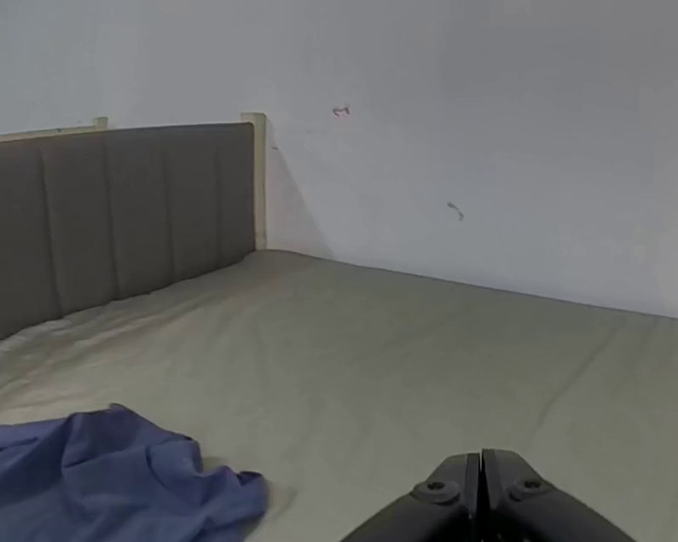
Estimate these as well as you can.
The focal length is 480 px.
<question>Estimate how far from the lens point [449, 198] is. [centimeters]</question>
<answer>Approximately 111.6 centimeters</answer>
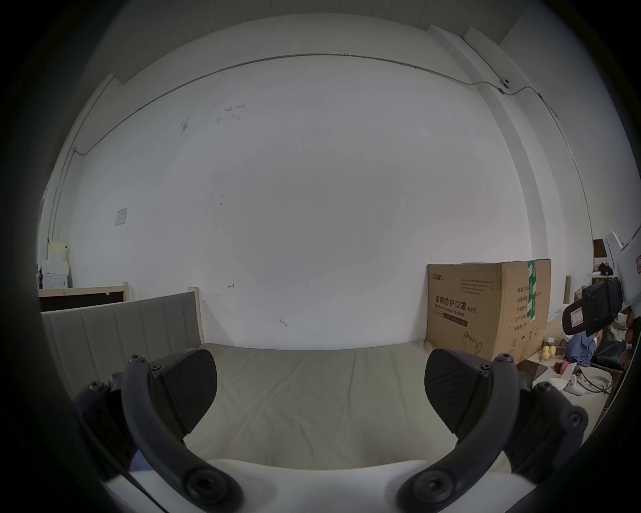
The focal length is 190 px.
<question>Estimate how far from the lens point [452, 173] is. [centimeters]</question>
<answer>Approximately 112.3 centimeters</answer>
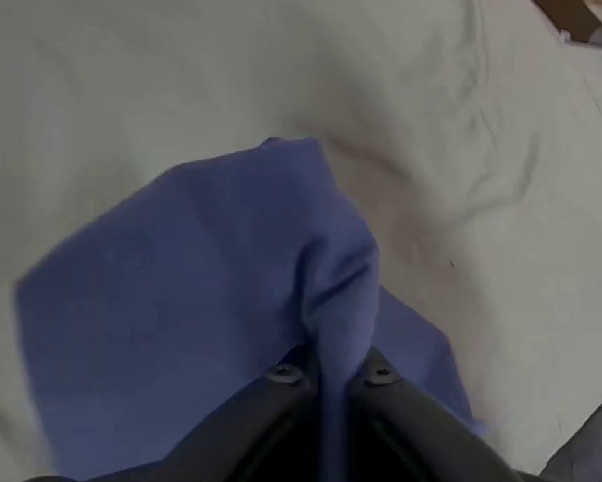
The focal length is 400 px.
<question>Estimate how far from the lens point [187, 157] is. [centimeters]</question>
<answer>Approximately 26.4 centimeters</answer>
